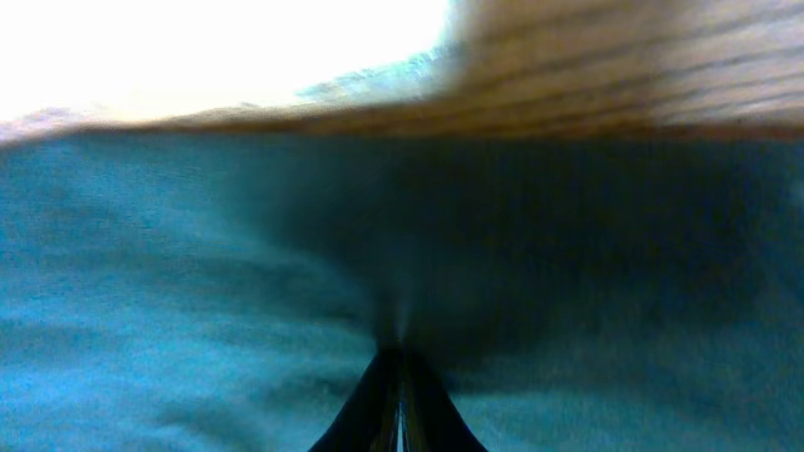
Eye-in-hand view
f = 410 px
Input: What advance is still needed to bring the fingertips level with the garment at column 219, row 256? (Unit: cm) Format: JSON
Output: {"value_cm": 0.9}
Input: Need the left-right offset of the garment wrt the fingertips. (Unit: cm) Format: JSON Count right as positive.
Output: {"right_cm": -4.1}
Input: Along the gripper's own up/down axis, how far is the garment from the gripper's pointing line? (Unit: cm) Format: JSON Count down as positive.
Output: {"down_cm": -2.6}
